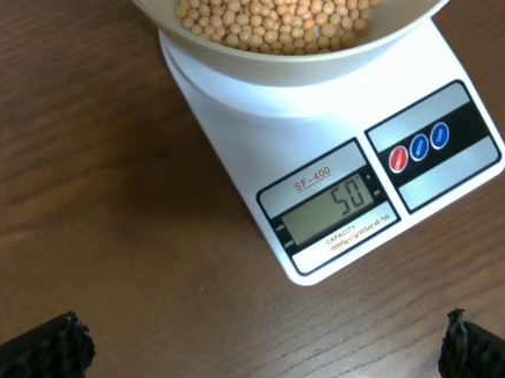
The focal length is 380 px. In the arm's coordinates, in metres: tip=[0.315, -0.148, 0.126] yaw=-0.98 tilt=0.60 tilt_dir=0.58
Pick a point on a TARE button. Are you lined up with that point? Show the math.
TARE button: at (440, 132)
Where the gripper would land if lowered straight down: (264, 297)
Gap right in the image ~ 0.101 m
Gap up in the image ~ 0.097 m
Image right, in the arm's axes = (cos(yaw), sin(yaw)) = (cos(-0.98), sin(-0.98)) = (0.557, -0.830)
Image up, in the arm's axes = (-sin(yaw), cos(yaw)) = (0.830, 0.557)
Move = gap right * image right + gap up * image up = 0.101 * (0.557, -0.830) + 0.097 * (0.830, 0.557) = (0.137, -0.030) m
New position = tip + move = (0.315, -0.148) + (0.137, -0.030) = (0.452, -0.178) m
Length of the move = sqrt(0.137**2 + (-0.030)**2) = 0.140 m
Lined up (within 0.02 m)? 0.140 >= 0.02, so no
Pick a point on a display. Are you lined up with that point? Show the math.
Display: at (344, 201)
Where the gripper would land if lowered straight down: (264, 297)
Gap right in the image ~ 0.045 m
Gap up in the image ~ 0.056 m
Image right, in the arm's axes = (cos(yaw), sin(yaw)) = (cos(-0.98), sin(-0.98)) = (0.557, -0.830)
Image up, in the arm's axes = (-sin(yaw), cos(yaw)) = (0.830, 0.557)
Move = gap right * image right + gap up * image up = 0.045 * (0.557, -0.830) + 0.056 * (0.830, 0.557) = (0.072, -0.006) m
New position = tip + move = (0.315, -0.148) + (0.072, -0.006) = (0.387, -0.154) m
Length of the move = sqrt(0.072**2 + (-0.006)**2) = 0.072 m
Lined up (within 0.02 m)? 0.072 >= 0.02, so no
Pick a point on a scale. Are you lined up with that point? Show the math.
Scale: at (354, 151)
Where the gripper would land if lowered straight down: (264, 297)
Gap right in the image ~ 0.050 m
Gap up in the image ~ 0.084 m
Image right, in the arm's axes = (cos(yaw), sin(yaw)) = (cos(-0.98), sin(-0.98)) = (0.557, -0.830)
Image up, in the arm's axes = (-sin(yaw), cos(yaw)) = (0.830, 0.557)
Move = gap right * image right + gap up * image up = 0.050 * (0.557, -0.830) + 0.084 * (0.830, 0.557) = (0.098, 0.005) m
New position = tip + move = (0.315, -0.148) + (0.098, 0.005) = (0.413, -0.143) m
Length of the move = sqrt(0.098**2 + 0.005**2) = 0.098 m
Lined up (within 0.02 m)? 0.098 >= 0.02, so no
